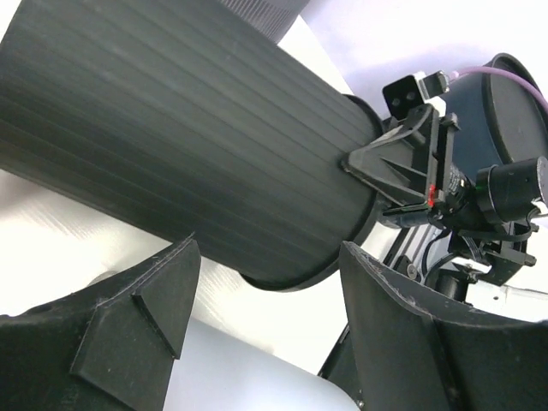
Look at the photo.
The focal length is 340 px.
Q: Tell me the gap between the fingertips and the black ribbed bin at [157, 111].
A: About 11.4 centimetres.
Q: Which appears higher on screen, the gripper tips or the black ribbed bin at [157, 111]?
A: The black ribbed bin at [157, 111].
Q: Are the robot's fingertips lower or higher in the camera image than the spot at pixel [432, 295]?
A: Higher.
